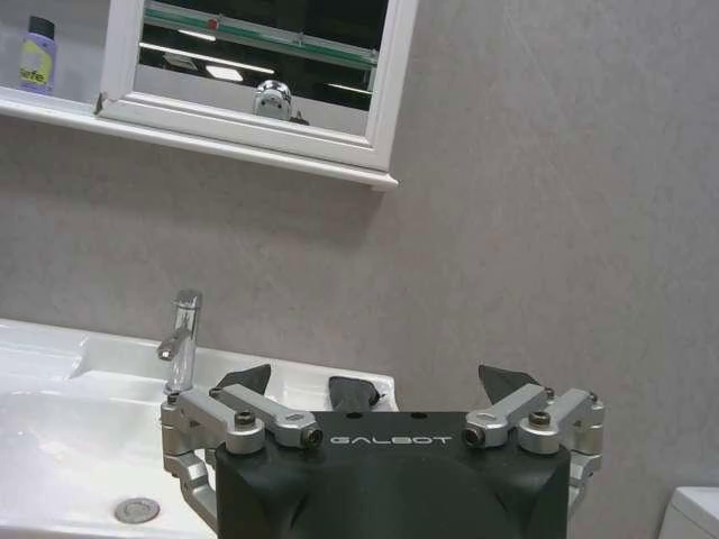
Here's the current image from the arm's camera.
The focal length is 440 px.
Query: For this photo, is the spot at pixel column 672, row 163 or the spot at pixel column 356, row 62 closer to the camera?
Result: spot at pixel column 356, row 62
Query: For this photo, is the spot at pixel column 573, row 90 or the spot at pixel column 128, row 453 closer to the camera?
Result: spot at pixel column 128, row 453
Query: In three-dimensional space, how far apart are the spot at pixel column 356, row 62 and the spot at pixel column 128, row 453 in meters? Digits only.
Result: 0.68
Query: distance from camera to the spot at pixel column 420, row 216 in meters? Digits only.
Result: 0.77
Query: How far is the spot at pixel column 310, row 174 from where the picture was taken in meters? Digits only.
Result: 0.75
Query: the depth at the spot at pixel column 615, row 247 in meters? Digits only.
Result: 0.80
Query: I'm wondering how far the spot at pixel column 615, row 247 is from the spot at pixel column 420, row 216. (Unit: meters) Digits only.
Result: 0.37
